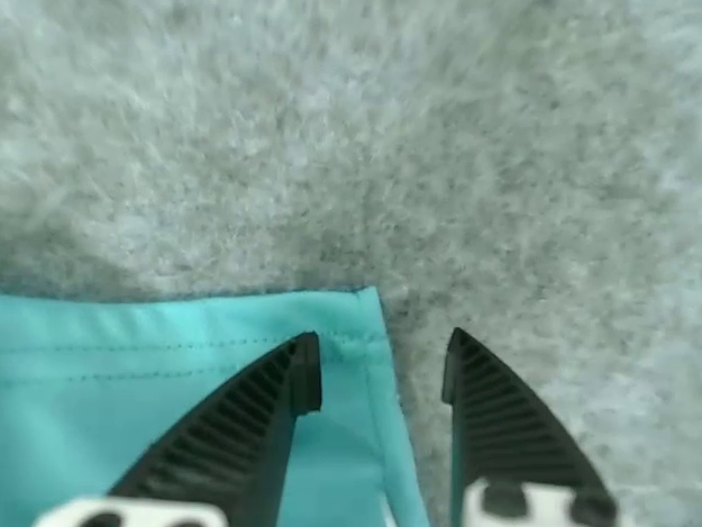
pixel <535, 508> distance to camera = 76 millimetres
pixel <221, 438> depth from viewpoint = 93 millimetres
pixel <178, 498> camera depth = 80 millimetres
